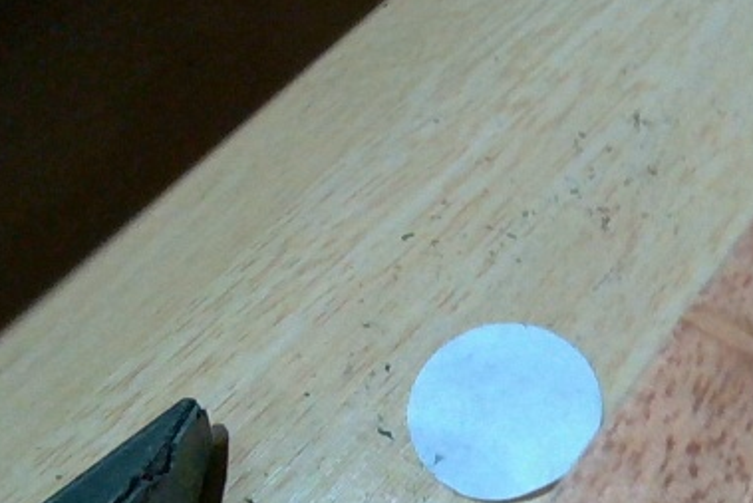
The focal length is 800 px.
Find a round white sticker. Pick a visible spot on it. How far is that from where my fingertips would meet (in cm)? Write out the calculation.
Where the fingertips would meet: at (527, 445), depth ≈ 10.2 cm
Round white sticker: at (503, 412), depth ≈ 10.2 cm
Forward = object depth - fingertip depth = 10.2 - 10.2 = 0.0 cm
Right of the fingertips ≈ -0.3 cm
Down from the fingertips ≈ -0.4 cm
Straight-line distance = √(forward² + right² + down²) = √(0.0² + (-0.3)² + (-0.4)²) = 0.5 cm
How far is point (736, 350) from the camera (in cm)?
9.6
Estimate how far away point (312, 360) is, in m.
0.111
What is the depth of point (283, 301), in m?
0.117
